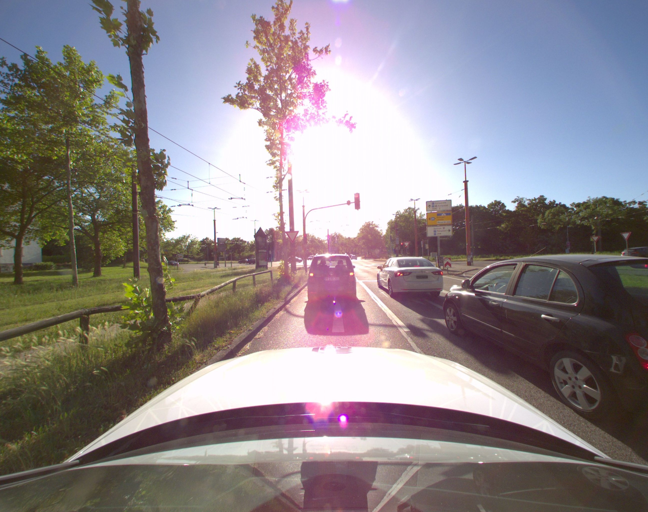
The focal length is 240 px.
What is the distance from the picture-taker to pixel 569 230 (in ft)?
186

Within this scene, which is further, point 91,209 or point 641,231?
point 641,231

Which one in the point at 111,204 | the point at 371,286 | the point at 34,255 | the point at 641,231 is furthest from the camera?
the point at 641,231

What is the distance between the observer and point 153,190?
12.0 ft

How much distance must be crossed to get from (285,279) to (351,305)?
17.6 feet

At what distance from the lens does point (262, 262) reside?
30.3 meters

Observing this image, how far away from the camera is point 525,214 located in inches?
2396

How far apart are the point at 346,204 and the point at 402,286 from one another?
10.1 metres

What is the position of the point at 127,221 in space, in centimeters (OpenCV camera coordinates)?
(-2346, -376, 2830)

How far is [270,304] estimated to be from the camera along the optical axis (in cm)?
702

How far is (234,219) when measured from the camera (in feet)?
74.4

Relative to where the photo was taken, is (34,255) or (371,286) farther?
(34,255)

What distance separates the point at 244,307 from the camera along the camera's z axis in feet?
19.0

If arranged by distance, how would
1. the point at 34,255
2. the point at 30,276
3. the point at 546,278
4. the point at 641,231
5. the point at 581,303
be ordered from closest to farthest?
the point at 581,303 → the point at 546,278 → the point at 30,276 → the point at 34,255 → the point at 641,231

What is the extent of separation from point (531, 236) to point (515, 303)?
7176cm

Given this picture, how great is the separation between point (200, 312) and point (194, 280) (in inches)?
553

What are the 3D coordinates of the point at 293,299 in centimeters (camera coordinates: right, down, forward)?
(-123, 158, 855)

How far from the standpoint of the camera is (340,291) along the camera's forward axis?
8.03m

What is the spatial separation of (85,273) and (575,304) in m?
47.8

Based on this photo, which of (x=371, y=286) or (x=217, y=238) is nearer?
(x=371, y=286)

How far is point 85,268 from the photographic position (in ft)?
117

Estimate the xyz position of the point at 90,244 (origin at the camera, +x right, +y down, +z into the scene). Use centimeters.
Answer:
(-2990, -121, 3047)

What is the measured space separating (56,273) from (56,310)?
36790mm
